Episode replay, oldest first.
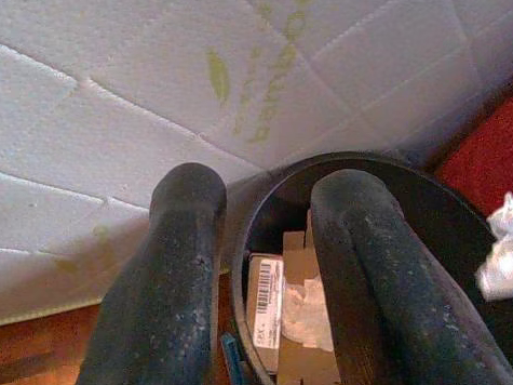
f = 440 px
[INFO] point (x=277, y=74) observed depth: 297 mm.
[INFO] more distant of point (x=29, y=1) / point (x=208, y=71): Point (x=208, y=71).
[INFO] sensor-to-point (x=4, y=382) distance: 528 mm.
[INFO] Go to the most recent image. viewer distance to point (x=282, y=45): 272 mm.
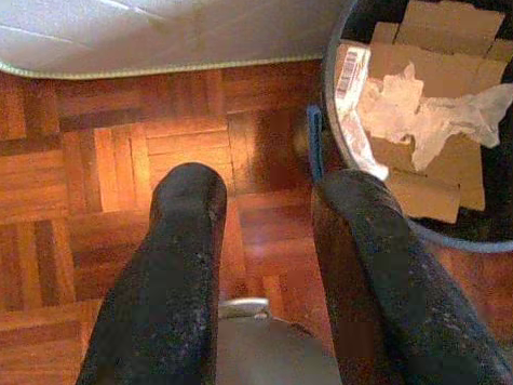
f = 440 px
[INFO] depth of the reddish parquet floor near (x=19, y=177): 621 mm.
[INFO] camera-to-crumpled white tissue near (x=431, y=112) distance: 512 mm.
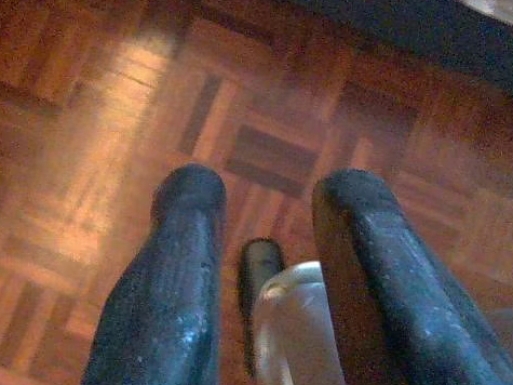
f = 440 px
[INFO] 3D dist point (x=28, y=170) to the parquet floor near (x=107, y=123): 131 mm.
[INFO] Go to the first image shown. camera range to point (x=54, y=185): 328 mm.
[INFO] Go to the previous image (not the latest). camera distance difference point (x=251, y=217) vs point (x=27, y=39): 188 mm.
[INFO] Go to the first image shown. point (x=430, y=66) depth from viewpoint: 348 mm.
